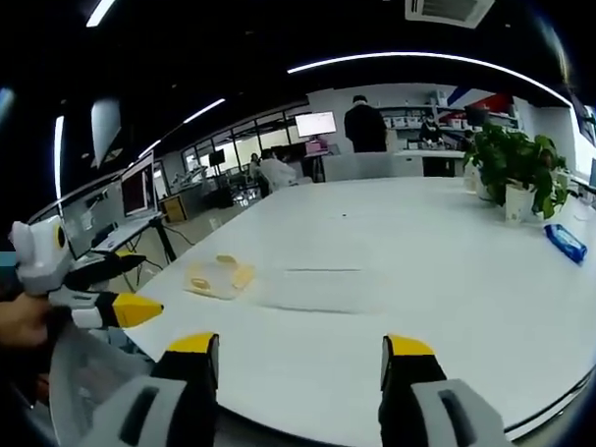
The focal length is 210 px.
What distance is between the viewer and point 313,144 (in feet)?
9.768

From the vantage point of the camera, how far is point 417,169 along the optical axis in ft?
7.751

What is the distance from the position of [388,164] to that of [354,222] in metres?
0.724

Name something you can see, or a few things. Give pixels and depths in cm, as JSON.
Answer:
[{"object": "white table", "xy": [444, 270], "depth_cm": 30.1}]

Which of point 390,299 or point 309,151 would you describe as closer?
point 390,299

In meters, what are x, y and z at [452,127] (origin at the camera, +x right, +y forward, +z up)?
(3.481, 3.351, 2.267)

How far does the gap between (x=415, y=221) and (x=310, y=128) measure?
2689 millimetres

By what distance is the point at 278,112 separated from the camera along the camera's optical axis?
16.081 feet

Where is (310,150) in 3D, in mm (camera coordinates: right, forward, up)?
(195, 3034, 1118)

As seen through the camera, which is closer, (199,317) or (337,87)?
(199,317)

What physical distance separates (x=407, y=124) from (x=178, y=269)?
492.4 cm

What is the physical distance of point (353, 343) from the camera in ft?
0.734

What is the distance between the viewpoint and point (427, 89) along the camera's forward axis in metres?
3.328

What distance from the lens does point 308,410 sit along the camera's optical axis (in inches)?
5.86

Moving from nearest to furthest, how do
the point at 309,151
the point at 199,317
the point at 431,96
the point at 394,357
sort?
the point at 394,357, the point at 199,317, the point at 309,151, the point at 431,96

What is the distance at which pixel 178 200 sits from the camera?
4092mm

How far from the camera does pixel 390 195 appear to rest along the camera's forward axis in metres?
0.774

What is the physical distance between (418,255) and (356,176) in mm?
897
